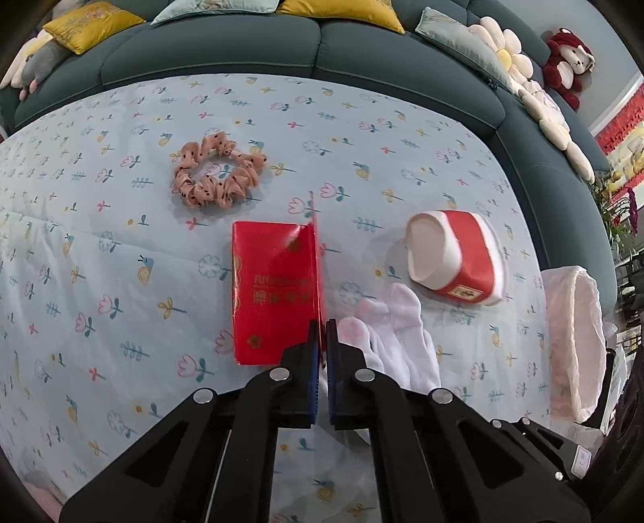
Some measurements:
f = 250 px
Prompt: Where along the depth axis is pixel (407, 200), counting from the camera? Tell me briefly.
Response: Pixel (407, 200) sits about 21.1 cm away.

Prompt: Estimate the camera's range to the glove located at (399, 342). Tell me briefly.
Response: The glove located at (399, 342) sits about 14.2 cm away.

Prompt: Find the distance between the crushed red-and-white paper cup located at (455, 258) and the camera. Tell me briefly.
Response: That's 14.5 cm.

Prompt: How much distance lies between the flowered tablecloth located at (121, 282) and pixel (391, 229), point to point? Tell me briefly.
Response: Best guess: 21.2 cm.

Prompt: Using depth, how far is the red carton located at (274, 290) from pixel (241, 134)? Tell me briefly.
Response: They're about 15.6 cm apart.

